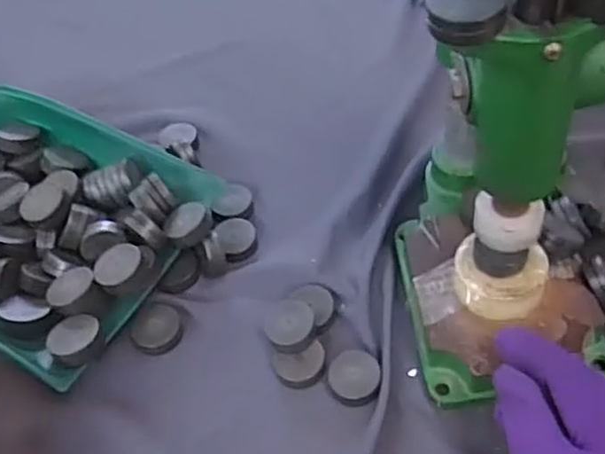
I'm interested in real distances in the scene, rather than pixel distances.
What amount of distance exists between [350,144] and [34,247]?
256 mm

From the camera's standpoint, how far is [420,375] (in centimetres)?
42.0

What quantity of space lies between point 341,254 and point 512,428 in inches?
7.51

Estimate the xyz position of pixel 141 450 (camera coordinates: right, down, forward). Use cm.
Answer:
(-9.8, 13.6, 41.1)

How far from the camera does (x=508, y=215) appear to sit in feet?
1.21

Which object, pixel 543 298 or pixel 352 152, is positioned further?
pixel 352 152

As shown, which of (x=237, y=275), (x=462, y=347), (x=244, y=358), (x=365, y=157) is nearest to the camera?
(x=462, y=347)

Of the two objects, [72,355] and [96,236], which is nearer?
[72,355]

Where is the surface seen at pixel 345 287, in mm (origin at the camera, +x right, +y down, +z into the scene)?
(30, 43, 469)

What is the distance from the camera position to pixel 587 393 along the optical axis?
1.086ft

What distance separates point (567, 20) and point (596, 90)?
5.2cm

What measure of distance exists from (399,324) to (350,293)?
41 millimetres

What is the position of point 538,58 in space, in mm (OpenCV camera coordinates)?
(101, -72, 279)

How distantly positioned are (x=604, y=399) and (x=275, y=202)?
291 millimetres

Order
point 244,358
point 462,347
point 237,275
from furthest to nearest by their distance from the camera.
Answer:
point 237,275 → point 244,358 → point 462,347

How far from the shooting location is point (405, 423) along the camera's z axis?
0.40 m

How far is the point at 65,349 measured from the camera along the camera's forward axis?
42.3 centimetres

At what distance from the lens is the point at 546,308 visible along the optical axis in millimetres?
408

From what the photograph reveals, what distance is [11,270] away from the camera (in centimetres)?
46.7

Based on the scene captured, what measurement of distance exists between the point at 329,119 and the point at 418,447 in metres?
0.30

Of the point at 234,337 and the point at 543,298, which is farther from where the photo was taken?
the point at 234,337

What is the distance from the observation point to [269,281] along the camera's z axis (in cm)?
48.3

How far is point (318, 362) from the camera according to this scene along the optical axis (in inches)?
16.83
